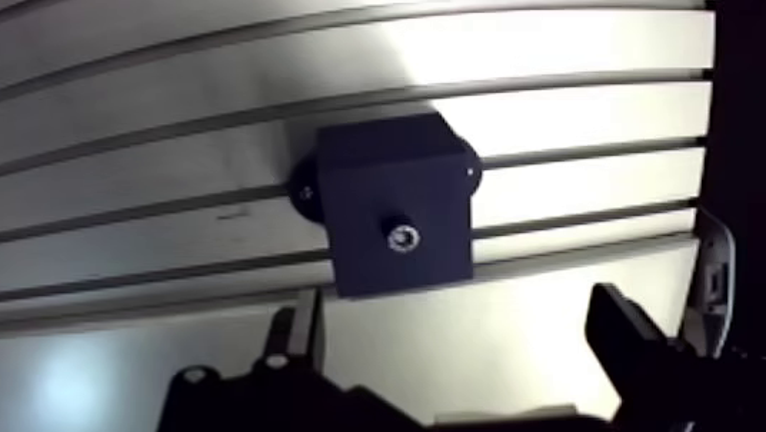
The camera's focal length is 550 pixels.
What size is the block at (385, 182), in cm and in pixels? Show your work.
Physical span ~ 9.6 cm
Endpoints: (377, 121), (400, 291)
Span in the image = sqrt((400 - 377)**2 + (291 - 121)**2) = 172 px
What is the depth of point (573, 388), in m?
0.429
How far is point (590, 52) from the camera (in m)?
0.304
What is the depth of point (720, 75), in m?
1.224
